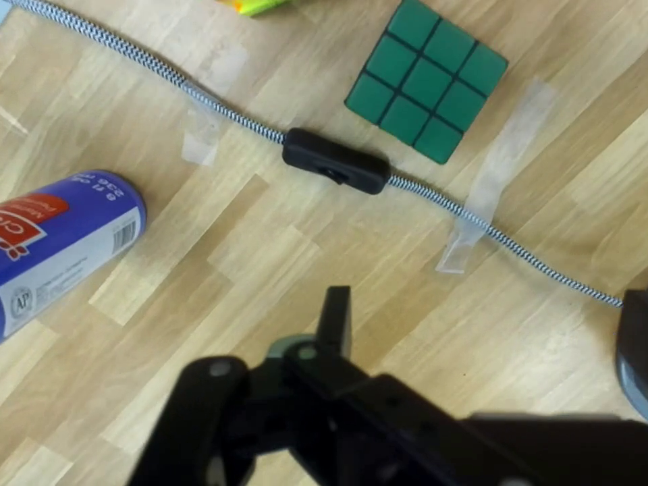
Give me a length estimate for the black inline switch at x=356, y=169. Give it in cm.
5.8 cm
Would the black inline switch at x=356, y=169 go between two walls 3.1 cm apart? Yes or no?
Yes
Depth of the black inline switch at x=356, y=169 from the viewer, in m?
0.268 m
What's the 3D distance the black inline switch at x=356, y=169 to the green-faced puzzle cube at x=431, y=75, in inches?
2.8 in
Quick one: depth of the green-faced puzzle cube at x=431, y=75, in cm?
21.9 cm
